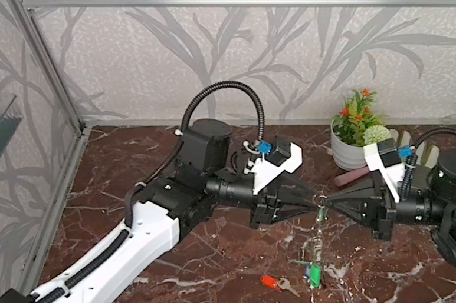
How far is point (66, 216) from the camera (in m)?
1.046
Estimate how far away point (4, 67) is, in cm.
95.8
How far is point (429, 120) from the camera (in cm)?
127.9
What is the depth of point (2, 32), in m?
0.950
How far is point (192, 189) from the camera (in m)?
0.621
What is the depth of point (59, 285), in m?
0.454
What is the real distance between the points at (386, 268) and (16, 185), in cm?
85.8
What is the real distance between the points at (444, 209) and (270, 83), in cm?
66.7
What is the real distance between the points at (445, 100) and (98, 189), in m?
0.977
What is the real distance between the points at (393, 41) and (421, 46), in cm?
7.8
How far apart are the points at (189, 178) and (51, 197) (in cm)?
69.4
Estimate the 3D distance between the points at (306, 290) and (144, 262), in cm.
47.8
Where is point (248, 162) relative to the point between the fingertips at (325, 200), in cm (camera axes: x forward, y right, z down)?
-6.6, -12.0, -6.2
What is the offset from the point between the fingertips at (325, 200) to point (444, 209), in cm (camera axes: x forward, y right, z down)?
-4.5, 17.0, 0.8
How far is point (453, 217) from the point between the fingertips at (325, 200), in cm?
18.7
